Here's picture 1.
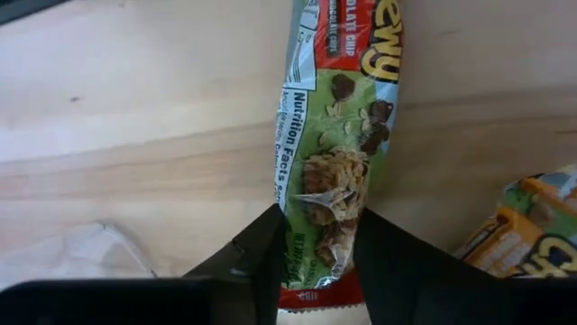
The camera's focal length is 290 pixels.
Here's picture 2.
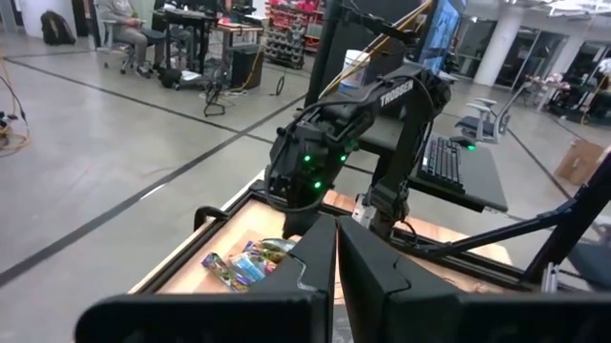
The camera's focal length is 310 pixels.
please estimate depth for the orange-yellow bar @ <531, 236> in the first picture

Around 0.077 m.

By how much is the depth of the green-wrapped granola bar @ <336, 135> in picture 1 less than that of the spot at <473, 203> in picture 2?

0.898 m.

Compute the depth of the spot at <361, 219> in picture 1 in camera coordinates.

Around 0.090 m.

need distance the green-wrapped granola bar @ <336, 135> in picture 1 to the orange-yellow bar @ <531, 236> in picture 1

Around 0.058 m.

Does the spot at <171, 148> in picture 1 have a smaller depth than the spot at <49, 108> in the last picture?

Yes.

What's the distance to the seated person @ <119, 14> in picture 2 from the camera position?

Around 3.816 m.

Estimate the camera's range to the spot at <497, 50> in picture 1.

Around 0.083 m.

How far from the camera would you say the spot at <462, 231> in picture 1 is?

Around 0.097 m.

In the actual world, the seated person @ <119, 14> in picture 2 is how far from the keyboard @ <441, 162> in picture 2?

Around 4.383 m.

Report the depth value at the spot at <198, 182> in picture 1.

Around 0.130 m.

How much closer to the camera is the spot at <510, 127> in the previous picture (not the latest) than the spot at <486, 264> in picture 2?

0.688 m.

